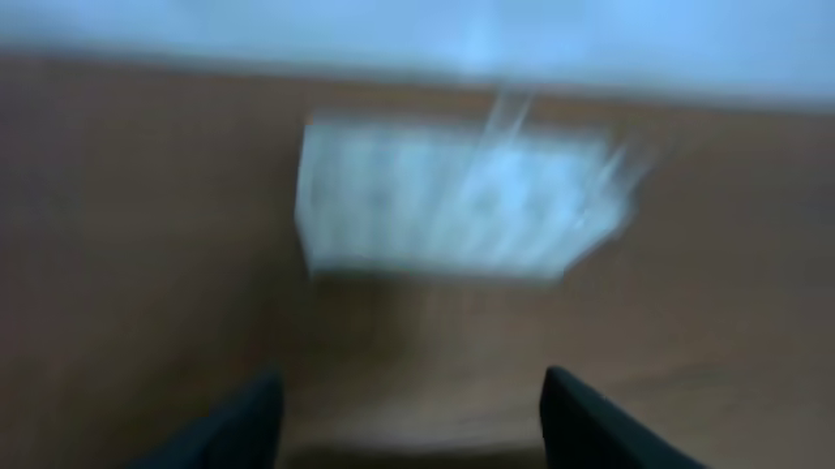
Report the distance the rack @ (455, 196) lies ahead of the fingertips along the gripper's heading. 14.4 cm in the pointing direction.
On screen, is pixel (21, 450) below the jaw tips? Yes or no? Yes.
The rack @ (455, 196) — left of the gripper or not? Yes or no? no
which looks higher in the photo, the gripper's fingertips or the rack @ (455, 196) The rack @ (455, 196) is higher in the photo.
